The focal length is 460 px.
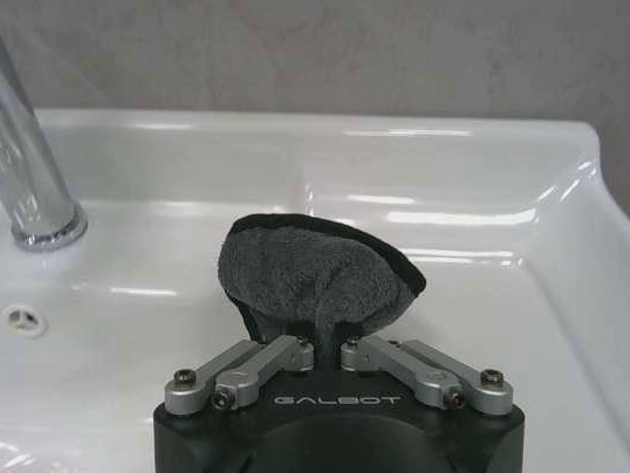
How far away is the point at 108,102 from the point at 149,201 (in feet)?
0.266

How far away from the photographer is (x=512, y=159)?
0.339 metres

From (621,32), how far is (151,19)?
1.051 ft

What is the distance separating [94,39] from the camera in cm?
30.7

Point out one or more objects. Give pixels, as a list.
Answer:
- towel (316, 275)

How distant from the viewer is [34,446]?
0.317 meters

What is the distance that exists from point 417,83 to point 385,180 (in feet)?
0.245

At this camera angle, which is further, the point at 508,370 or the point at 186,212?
the point at 186,212

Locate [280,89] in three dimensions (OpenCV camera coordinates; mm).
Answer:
(-26, -109, 335)

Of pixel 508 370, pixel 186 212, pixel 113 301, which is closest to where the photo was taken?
pixel 508 370

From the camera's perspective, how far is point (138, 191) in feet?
1.167

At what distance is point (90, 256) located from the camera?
32.0cm

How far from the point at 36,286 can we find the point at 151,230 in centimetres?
8.5

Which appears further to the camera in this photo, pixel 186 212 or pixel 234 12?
pixel 186 212

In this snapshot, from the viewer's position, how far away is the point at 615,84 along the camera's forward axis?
340 mm

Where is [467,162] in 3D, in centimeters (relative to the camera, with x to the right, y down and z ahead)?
(11.3, -5.5, 34.0)

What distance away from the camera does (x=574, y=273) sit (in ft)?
0.984

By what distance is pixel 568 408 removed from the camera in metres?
0.246
